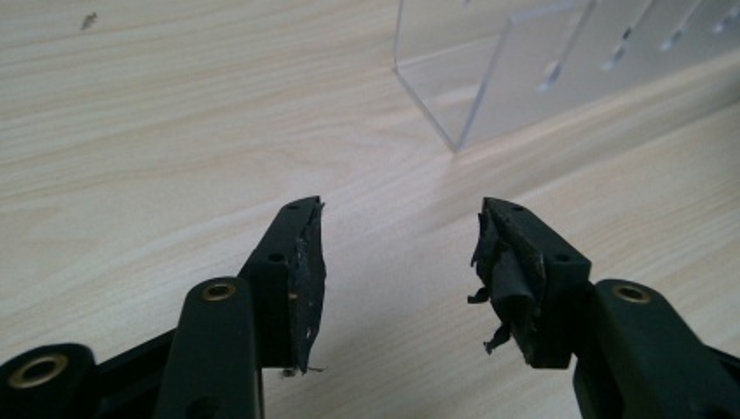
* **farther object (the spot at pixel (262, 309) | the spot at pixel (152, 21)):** the spot at pixel (152, 21)
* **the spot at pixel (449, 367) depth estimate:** 0.136 m
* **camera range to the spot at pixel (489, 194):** 0.175 m
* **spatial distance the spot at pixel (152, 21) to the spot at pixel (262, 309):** 0.225 m
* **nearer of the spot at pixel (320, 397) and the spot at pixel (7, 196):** the spot at pixel (320, 397)
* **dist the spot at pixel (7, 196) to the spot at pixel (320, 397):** 0.156 m
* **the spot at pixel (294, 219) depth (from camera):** 0.092 m
